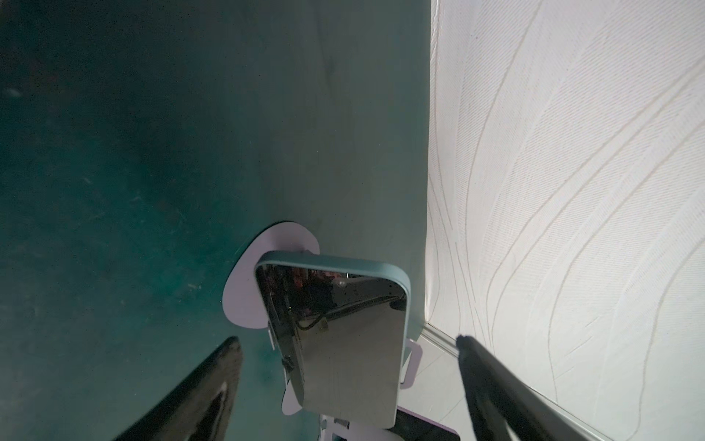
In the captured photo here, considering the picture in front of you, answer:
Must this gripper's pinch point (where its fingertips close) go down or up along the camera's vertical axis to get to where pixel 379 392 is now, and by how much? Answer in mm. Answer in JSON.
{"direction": "down", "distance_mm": 51}

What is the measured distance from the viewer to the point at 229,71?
13.0 cm

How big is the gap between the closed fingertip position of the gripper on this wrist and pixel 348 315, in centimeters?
2.2

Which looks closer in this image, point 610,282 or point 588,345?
point 610,282

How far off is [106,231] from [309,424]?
33.4cm

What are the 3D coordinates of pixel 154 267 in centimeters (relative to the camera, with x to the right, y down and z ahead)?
(-10.1, 2.8, 12.9)

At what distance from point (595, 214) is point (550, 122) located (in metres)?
0.12

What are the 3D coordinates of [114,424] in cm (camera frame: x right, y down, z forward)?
(-12.9, 11.1, 13.7)

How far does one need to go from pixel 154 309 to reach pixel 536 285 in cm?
47.9

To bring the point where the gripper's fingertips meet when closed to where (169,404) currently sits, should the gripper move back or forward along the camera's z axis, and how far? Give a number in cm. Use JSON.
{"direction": "back", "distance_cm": 3.1}

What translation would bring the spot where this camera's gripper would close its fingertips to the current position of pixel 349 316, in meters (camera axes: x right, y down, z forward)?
(0.001, -0.005, 0.021)

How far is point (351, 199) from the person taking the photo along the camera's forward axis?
24.6 centimetres

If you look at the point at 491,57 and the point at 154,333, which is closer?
the point at 154,333

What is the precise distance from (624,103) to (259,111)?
30.4 centimetres

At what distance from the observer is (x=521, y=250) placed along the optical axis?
0.37m

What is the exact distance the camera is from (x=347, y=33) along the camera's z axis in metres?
0.18

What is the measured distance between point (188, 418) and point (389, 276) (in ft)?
0.24

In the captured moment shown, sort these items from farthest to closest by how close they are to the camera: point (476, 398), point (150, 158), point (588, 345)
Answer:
point (588, 345) > point (150, 158) > point (476, 398)

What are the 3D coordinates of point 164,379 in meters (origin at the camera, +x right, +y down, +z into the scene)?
(-0.113, 0.096, 0.152)

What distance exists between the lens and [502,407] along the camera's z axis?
0.233 ft

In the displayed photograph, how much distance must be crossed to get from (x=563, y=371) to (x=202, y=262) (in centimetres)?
64.3

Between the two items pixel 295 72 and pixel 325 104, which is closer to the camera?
pixel 295 72

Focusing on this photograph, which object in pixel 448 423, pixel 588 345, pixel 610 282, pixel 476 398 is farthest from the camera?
pixel 448 423

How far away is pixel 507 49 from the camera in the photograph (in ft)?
0.81

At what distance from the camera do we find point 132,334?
0.428 feet

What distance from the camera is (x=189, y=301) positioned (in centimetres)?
14.9

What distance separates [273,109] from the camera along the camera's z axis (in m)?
0.15
